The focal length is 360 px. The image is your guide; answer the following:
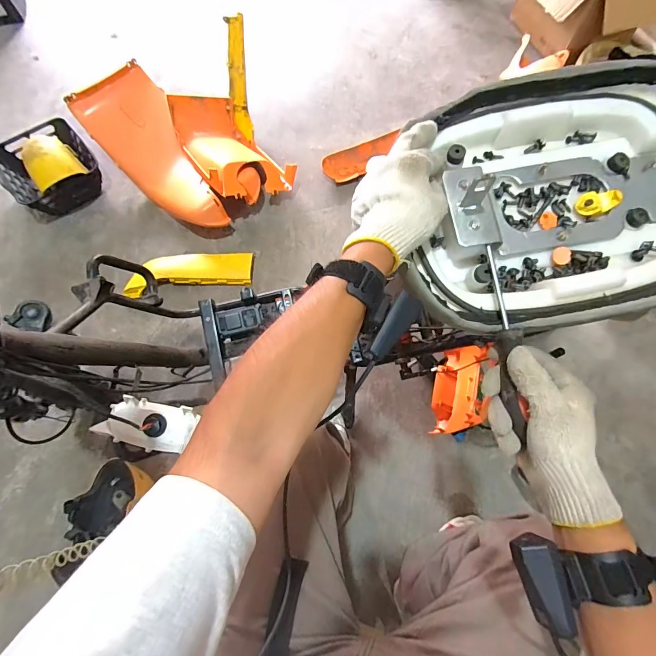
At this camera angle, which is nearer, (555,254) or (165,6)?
(555,254)

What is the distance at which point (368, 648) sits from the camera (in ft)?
1.41

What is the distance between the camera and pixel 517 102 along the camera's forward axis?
409mm

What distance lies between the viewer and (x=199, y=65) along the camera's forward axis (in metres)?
1.57

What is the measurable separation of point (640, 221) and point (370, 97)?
133.0 centimetres

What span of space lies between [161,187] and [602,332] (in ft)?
4.74

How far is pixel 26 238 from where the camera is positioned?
3.763ft

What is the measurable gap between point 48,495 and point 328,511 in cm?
86.7

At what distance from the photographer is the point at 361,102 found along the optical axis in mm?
1429

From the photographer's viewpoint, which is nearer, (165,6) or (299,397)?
(299,397)

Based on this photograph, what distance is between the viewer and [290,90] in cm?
149.7

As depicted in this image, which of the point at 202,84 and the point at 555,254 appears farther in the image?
the point at 202,84

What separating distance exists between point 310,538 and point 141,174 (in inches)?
49.58

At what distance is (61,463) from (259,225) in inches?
34.33

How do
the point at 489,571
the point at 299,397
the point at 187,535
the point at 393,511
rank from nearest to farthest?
the point at 187,535
the point at 299,397
the point at 489,571
the point at 393,511

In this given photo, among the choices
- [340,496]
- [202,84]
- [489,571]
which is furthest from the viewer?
[202,84]

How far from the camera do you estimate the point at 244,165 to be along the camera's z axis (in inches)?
43.62

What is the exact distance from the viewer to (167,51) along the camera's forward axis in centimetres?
156.7

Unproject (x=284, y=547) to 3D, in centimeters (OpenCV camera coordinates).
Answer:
(-5.5, 27.4, 44.8)

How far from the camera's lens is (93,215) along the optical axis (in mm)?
1220

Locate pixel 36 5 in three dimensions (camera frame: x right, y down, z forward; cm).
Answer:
(-126.9, -140.2, 159.4)

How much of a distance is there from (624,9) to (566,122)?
169.5 cm

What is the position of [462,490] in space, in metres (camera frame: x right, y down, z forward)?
(0.338, 0.408, 0.898)
